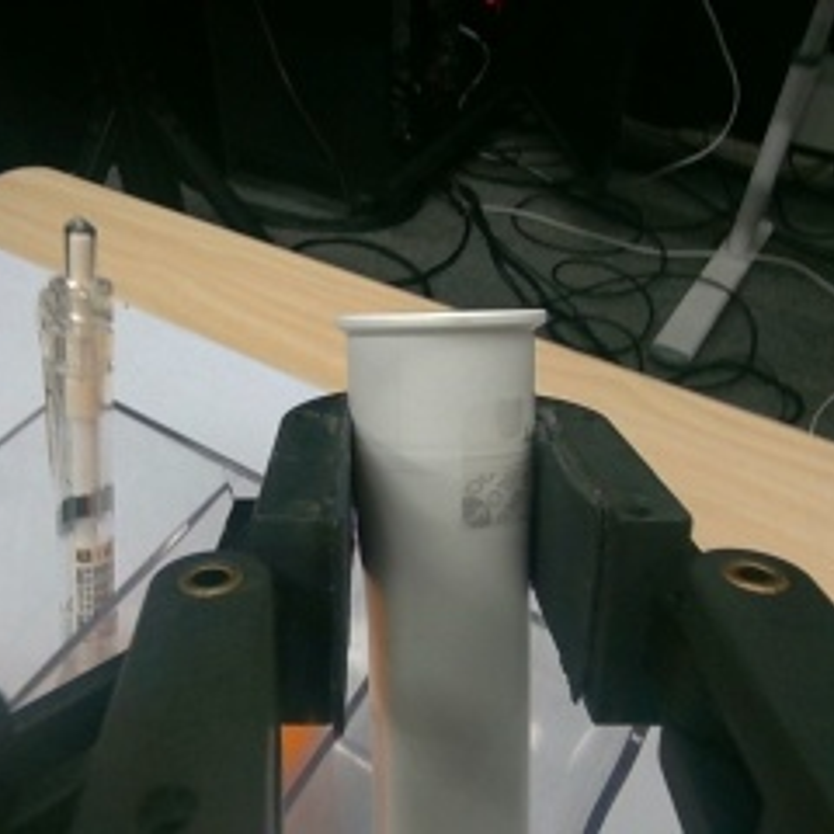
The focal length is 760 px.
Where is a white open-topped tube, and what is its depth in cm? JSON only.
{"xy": [450, 651], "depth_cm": 8.9}
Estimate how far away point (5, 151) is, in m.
1.093
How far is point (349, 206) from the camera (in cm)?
148.6
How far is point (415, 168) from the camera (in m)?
1.475
